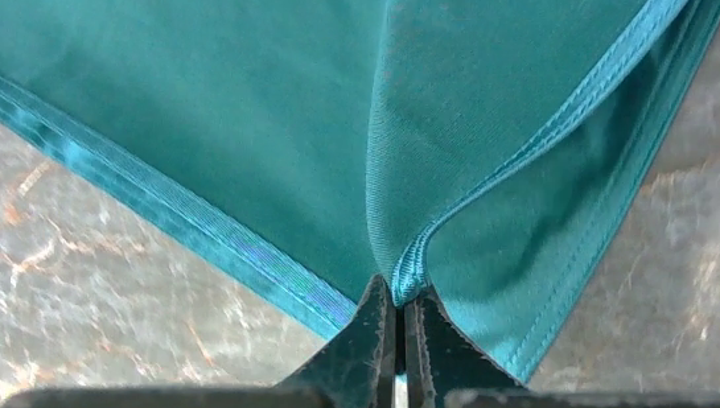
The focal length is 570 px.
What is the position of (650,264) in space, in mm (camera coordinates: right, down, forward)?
(86, 18, 160)

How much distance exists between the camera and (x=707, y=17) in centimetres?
15.1

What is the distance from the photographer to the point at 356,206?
200mm

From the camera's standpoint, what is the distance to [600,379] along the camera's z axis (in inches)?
6.60

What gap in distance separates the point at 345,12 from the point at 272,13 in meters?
0.031

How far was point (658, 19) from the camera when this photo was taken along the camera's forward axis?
15.6cm

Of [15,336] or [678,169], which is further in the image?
[15,336]

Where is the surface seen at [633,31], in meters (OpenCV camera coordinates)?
(0.079, -0.050, 0.159)

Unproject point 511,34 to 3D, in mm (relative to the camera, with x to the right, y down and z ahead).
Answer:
(47, -52, 173)

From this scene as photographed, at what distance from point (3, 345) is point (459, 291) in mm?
251

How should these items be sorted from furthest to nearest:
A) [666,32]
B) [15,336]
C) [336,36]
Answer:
[15,336], [336,36], [666,32]

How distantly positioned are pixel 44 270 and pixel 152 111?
0.343 ft

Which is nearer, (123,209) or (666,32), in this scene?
(666,32)

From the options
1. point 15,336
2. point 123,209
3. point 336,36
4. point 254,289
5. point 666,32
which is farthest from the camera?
point 15,336

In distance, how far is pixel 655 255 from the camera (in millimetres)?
160

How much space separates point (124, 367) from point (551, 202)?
7.97 inches

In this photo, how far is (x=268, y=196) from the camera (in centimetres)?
22.0

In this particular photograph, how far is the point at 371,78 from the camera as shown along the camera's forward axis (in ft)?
0.645

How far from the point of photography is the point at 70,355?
0.280 m

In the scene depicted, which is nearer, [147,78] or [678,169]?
[678,169]

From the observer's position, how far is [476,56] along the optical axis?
0.581 ft

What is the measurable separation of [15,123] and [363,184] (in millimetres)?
192

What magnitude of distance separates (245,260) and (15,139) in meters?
0.148
